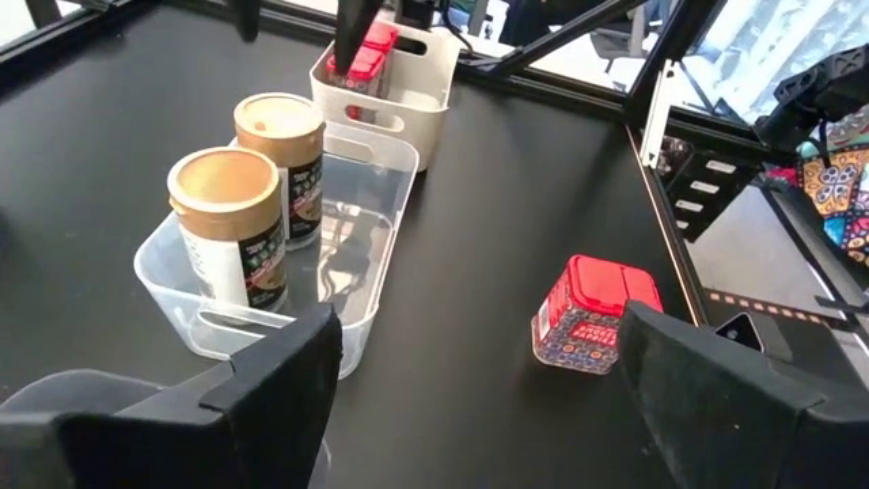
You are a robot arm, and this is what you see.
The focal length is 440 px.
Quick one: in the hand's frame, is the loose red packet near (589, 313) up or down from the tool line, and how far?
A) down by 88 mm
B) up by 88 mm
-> A
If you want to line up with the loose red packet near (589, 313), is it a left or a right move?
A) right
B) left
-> A
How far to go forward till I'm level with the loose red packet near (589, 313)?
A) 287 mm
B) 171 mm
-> B
